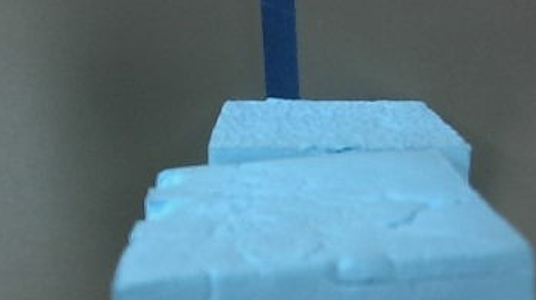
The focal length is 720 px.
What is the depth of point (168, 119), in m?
0.218
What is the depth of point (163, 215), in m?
0.125
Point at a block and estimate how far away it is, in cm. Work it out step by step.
Location: (273, 129)
Endpoints: (215, 126), (462, 140)
Apparent size = √((462 - 215)² + (140 - 126)²) = 247 px
Actual size ≈ 6.1 cm
Depth = focal length · actual size / apparent size = 720 · 6.1 / 247 = 17.8 cm
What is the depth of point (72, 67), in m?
0.215
